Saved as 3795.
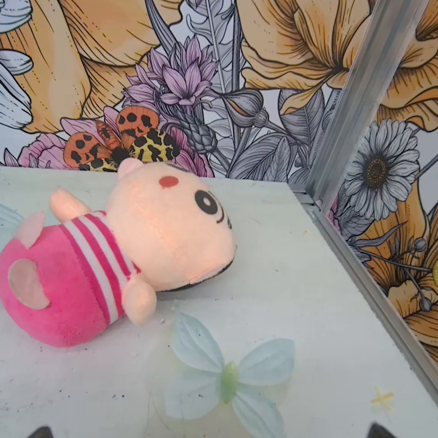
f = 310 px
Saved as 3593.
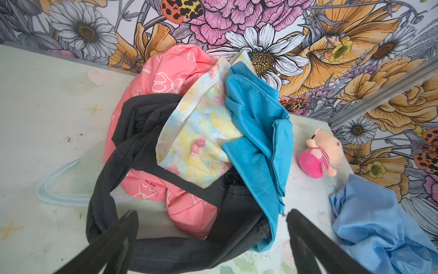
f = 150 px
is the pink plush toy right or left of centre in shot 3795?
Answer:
Left
